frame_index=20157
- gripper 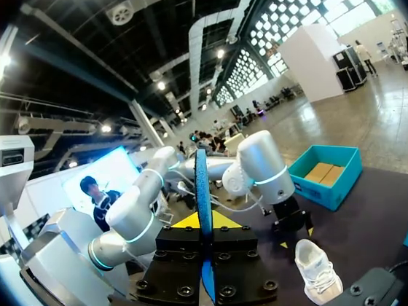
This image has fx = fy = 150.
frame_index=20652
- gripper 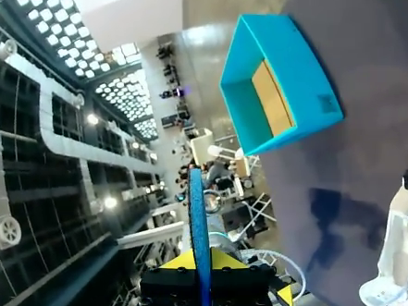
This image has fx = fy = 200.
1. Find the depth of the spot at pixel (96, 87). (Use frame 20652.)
6.8 m
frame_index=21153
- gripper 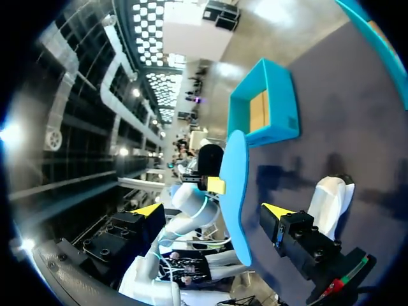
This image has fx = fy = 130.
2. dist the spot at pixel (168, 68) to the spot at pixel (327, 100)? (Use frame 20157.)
6.3 m
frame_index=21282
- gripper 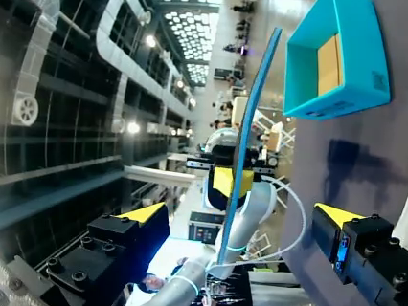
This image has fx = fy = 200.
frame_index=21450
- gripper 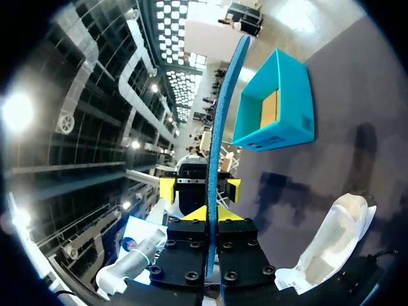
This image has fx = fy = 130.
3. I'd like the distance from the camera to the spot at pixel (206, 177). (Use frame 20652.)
3.7 m
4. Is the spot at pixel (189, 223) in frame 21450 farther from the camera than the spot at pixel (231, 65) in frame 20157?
Nope
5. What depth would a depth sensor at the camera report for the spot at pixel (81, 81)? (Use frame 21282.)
4.2 m
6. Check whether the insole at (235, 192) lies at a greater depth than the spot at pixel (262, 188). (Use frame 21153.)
Nope
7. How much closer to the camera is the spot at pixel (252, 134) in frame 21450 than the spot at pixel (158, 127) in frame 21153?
7.1 m
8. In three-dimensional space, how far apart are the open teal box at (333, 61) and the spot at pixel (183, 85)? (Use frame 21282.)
7.5 m
